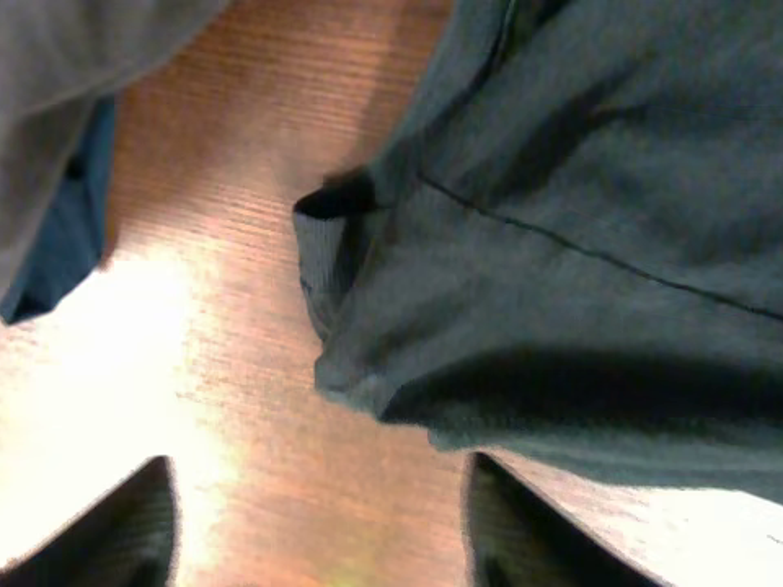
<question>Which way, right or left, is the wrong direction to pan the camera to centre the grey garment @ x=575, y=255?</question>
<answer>Left.</answer>
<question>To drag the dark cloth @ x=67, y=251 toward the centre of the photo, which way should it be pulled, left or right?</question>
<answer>Right.</answer>
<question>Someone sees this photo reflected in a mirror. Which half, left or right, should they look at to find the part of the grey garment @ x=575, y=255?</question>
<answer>Left.</answer>
